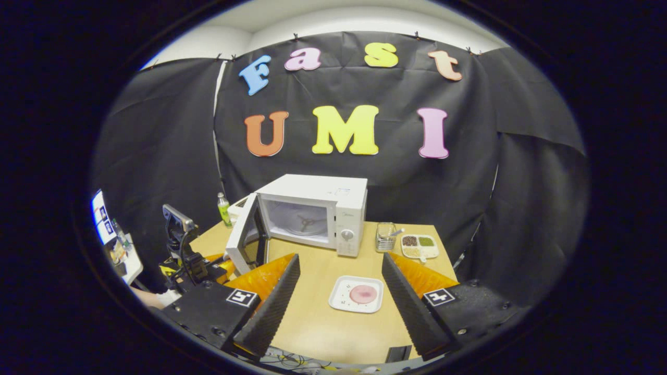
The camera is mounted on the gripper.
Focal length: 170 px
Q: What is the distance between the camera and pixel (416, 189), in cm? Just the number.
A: 83.1
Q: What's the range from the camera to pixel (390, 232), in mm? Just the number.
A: 640
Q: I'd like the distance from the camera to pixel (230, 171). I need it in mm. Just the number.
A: 973
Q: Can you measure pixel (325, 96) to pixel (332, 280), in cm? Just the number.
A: 97.6
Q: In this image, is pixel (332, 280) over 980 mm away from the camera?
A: no
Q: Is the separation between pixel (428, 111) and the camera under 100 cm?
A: yes
